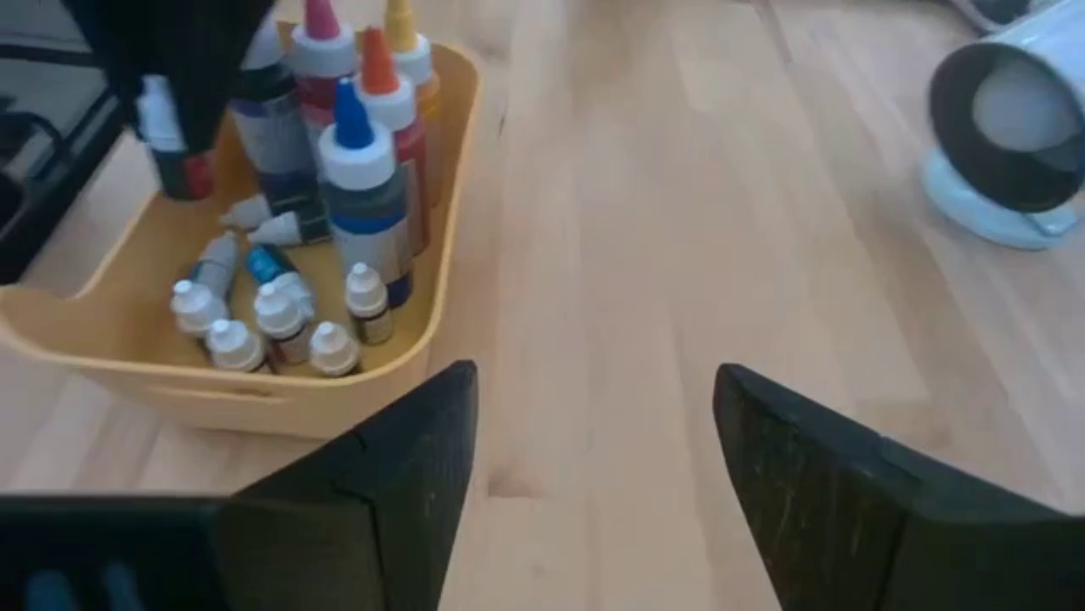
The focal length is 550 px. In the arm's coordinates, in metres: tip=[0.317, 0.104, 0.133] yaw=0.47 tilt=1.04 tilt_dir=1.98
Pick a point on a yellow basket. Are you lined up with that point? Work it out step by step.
Yellow basket: at (255, 382)
Going straight down, the gripper lands at: (534, 570)
Gap right in the image: about -0.092 m
Gap up in the image: about 0.031 m
Image right, in the arm's axes = (cos(yaw), sin(yaw)) = (cos(0.47), sin(0.47)) = (0.892, 0.453)
Image up, in the arm's axes = (-sin(yaw), cos(yaw)) = (-0.453, 0.892)
Move = gap right * image right + gap up * image up = -0.092 * (0.892, 0.453) + 0.031 * (-0.453, 0.892) = (-0.096, -0.014) m
New position = tip + move = (0.317, 0.104) + (-0.096, -0.014) = (0.221, 0.090) m
Length of the move = sqrt((-0.096)^2 + (-0.014)^2) = 0.097 m
Lined up (within 0.02 m)? 0.097 >= 0.02, so no
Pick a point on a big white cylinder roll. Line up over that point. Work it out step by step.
Big white cylinder roll: at (1018, 117)
Going straight down, the gripper lands at: (534, 570)
Gap right in the image: about 0.273 m
Gap up in the image: about 0.234 m
Image right, in the arm's axes = (cos(yaw), sin(yaw)) = (cos(0.47), sin(0.47)) = (0.892, 0.453)
Image up, in the arm's axes = (-sin(yaw), cos(yaw)) = (-0.453, 0.892)
Move = gap right * image right + gap up * image up = 0.273 * (0.892, 0.453) + 0.234 * (-0.453, 0.892) = (0.138, 0.332) m
New position = tip + move = (0.317, 0.104) + (0.138, 0.332) = (0.455, 0.436) m
Length of the move = sqrt(0.138^2 + 0.332^2) = 0.360 m
Lined up before the move (within 0.02 m)? 0.360 >= 0.02, so no
